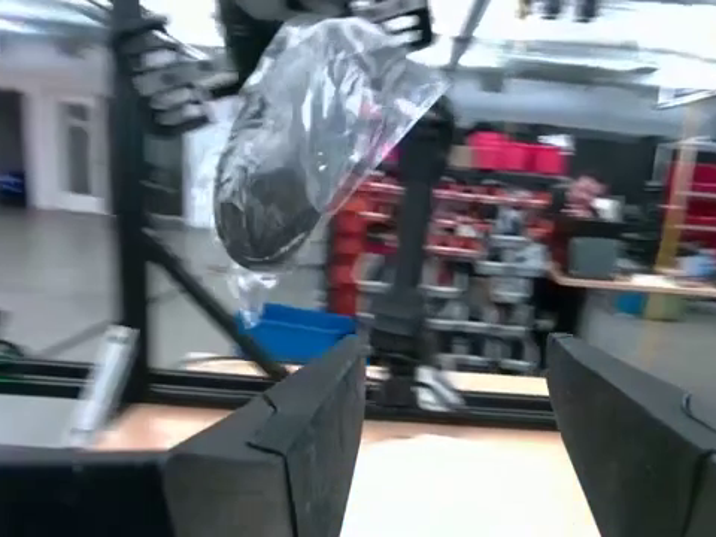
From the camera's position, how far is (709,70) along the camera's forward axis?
12.840 ft

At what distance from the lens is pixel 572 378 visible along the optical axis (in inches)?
3.45

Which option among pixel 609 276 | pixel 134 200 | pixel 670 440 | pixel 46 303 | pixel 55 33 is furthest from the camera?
pixel 55 33

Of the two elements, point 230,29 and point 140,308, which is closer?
point 230,29

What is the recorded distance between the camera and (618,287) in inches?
79.38

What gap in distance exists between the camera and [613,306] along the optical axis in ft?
13.253

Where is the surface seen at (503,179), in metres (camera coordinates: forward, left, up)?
(2.167, -0.672, 0.409)

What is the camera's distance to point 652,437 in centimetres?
6.3

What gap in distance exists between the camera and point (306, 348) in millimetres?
2316

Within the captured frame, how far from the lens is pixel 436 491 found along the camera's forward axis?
1.678ft

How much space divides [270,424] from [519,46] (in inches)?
183.88

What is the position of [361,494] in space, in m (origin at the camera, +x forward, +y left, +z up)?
(0.505, -0.005, -0.237)

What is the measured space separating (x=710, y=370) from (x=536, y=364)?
5.350ft

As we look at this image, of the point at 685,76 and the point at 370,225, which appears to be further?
the point at 685,76

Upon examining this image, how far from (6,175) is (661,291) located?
5.660 m

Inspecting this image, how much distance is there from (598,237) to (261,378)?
72.14 inches

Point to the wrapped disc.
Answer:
[296,134]

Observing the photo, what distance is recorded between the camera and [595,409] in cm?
7.9
